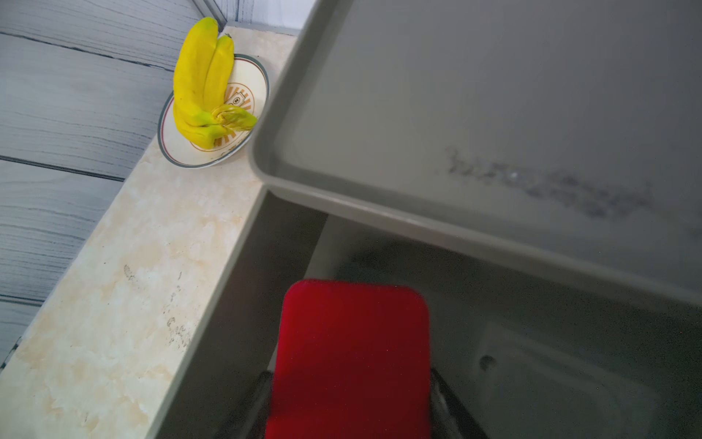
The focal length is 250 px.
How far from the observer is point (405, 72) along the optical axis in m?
0.076

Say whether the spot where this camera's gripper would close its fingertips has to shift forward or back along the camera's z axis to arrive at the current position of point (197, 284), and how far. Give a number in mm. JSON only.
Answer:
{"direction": "forward", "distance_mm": 230}

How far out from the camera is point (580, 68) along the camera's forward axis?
0.209 feet

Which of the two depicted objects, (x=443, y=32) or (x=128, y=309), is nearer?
(x=443, y=32)

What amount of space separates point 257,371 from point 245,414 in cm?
3.2

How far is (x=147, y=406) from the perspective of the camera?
0.969 feet

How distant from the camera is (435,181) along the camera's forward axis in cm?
6.5

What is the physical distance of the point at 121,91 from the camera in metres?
0.417

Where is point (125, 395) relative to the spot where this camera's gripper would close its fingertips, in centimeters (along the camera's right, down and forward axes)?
(-28.0, 14.0, 21.2)

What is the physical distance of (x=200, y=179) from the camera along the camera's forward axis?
14.75 inches

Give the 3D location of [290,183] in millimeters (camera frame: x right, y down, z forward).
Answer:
(-15, -12, 66)

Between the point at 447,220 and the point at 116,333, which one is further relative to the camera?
the point at 116,333

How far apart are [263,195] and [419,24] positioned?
0.239 ft

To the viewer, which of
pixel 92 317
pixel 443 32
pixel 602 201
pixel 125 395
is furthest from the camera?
pixel 92 317

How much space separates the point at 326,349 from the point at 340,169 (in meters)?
0.052

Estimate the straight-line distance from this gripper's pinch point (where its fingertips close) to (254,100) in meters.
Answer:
0.388

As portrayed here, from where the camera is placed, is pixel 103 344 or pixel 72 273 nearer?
pixel 103 344

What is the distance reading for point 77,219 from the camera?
42.9 cm

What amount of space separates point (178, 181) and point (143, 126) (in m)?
0.176

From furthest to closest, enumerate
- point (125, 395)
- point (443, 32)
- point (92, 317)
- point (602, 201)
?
point (92, 317), point (125, 395), point (443, 32), point (602, 201)

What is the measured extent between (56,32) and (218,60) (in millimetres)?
229

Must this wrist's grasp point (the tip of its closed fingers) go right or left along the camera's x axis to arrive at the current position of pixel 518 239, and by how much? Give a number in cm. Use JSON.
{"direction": "right", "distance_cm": 3.8}

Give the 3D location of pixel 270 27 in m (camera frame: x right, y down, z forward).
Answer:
(-0.138, -0.340, 0.439)

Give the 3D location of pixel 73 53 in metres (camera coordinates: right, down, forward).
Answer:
(-0.405, -0.247, 0.364)

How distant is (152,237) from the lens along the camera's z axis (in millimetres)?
367

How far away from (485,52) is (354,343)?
3.56 inches

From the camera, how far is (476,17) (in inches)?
2.98
